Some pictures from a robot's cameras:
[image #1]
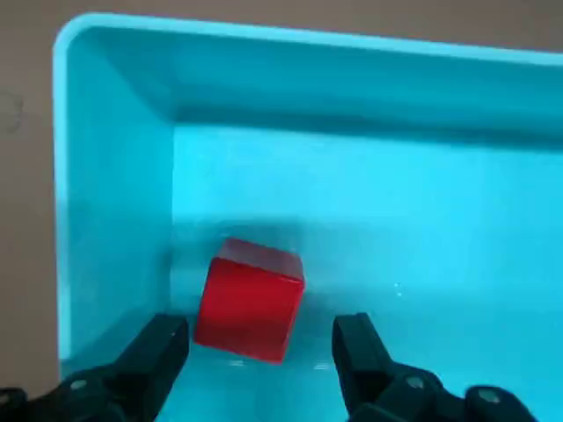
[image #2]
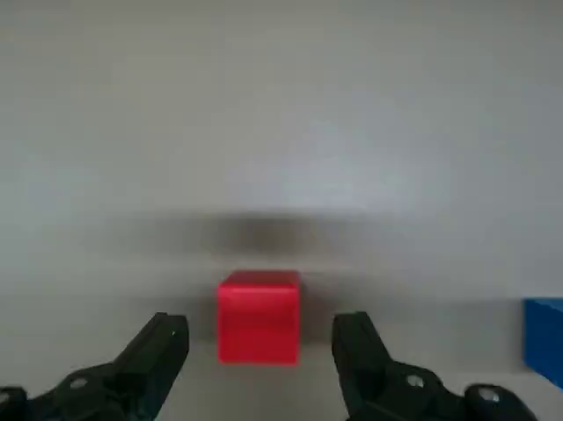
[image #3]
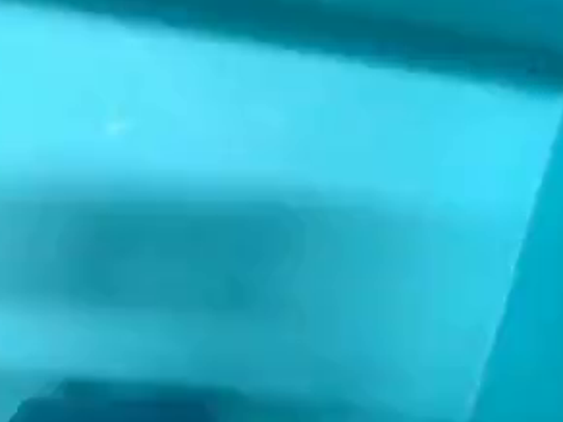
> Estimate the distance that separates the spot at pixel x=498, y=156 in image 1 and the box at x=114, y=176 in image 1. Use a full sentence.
The real-world distance between the spot at pixel x=498, y=156 in image 1 and the box at x=114, y=176 in image 1 is approximately 0.224 m.
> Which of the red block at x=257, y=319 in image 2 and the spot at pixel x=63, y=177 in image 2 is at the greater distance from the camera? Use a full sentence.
Between the spot at pixel x=63, y=177 in image 2 and the red block at x=257, y=319 in image 2, the one that lies farther from the camera is the spot at pixel x=63, y=177 in image 2.
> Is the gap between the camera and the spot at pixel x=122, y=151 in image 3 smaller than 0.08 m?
no
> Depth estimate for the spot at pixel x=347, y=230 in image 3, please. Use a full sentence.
The depth of the spot at pixel x=347, y=230 in image 3 is 0.210 m.
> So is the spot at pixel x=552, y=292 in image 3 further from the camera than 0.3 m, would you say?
no
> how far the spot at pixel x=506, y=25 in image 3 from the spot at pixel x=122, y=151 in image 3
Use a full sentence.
The actual distance between the spot at pixel x=506, y=25 in image 3 and the spot at pixel x=122, y=151 in image 3 is close to 0.098 m.
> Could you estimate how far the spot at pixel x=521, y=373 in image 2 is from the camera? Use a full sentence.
The distance from the camera to the spot at pixel x=521, y=373 in image 2 is 0.243 m.
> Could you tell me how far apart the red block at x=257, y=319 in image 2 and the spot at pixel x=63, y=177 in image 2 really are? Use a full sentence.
The distance of the red block at x=257, y=319 in image 2 from the spot at pixel x=63, y=177 in image 2 is about 0.185 m.
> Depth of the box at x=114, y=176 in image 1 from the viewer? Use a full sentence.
The camera's distance to the box at x=114, y=176 in image 1 comes out to 0.145 m.
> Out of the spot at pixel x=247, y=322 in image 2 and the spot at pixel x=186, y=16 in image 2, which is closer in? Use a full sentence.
The nearer to the camera, of the spot at pixel x=247, y=322 in image 2 and the spot at pixel x=186, y=16 in image 2, is the spot at pixel x=247, y=322 in image 2.
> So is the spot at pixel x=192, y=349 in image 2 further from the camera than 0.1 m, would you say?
yes
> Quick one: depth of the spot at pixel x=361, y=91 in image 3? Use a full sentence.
From where the picture was taken, the spot at pixel x=361, y=91 in image 3 is about 0.204 m away.
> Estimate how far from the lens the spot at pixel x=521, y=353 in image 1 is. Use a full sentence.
From the lens, the spot at pixel x=521, y=353 in image 1 is about 0.235 m away.
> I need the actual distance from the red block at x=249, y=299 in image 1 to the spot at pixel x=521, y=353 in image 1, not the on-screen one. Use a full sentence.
distance from the red block at x=249, y=299 in image 1 to the spot at pixel x=521, y=353 in image 1 is roughly 0.200 m
